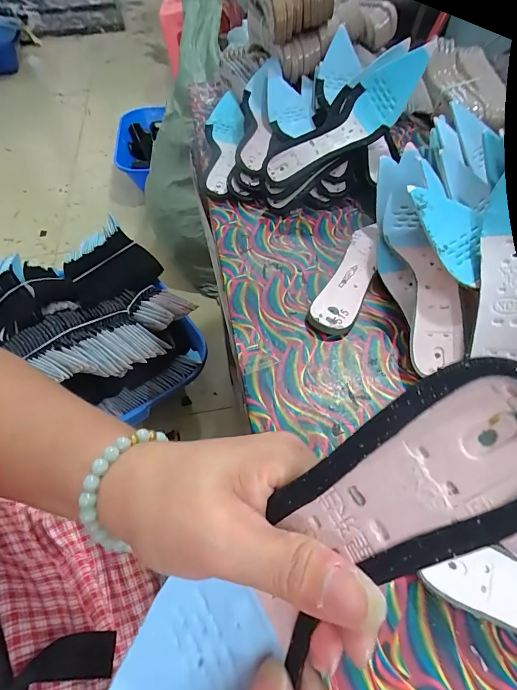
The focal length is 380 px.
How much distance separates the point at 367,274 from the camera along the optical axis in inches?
16.50

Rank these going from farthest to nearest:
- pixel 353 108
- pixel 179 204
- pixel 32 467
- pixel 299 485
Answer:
pixel 179 204 → pixel 353 108 → pixel 32 467 → pixel 299 485

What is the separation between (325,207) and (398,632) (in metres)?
0.452

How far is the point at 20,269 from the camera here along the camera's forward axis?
1045 millimetres

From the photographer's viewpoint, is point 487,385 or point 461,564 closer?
point 487,385

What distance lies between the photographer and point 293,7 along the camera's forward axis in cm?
56.6

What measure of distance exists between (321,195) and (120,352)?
0.586 metres

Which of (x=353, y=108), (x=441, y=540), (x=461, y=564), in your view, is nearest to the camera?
(x=441, y=540)

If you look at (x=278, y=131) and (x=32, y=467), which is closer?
(x=32, y=467)

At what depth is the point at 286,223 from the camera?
49.4 cm

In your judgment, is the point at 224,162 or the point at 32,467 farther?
the point at 224,162

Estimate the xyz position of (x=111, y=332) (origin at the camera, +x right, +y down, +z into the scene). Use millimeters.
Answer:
(-342, -30, 891)

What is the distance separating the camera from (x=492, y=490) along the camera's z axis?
116 millimetres

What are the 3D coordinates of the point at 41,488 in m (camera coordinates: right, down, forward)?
(-0.114, 0.075, 0.200)

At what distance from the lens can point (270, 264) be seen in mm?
445

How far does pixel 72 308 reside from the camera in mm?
987

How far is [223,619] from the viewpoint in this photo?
0.552 feet

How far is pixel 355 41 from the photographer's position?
0.641 m

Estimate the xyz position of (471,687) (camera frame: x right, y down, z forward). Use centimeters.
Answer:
(12.5, 20.1, 22.4)

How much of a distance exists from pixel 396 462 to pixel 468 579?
0.178 meters

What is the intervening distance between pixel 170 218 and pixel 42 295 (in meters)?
0.446

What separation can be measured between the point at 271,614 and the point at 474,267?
31.5cm

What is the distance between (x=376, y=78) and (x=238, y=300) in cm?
34.0
